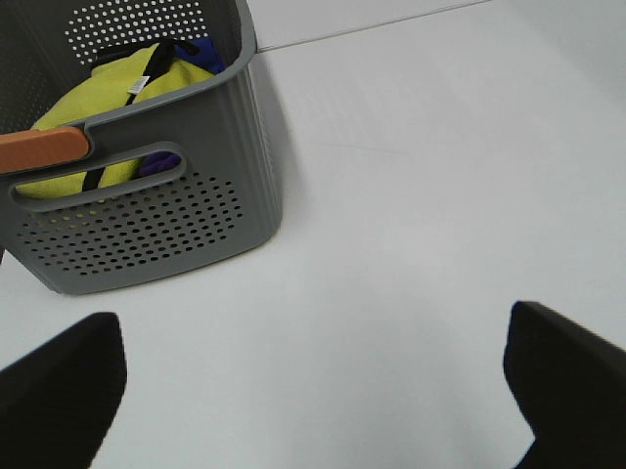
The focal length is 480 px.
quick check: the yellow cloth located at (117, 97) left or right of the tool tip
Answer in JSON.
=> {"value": "left"}
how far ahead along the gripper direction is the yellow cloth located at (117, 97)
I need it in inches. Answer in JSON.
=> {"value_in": 14.7}
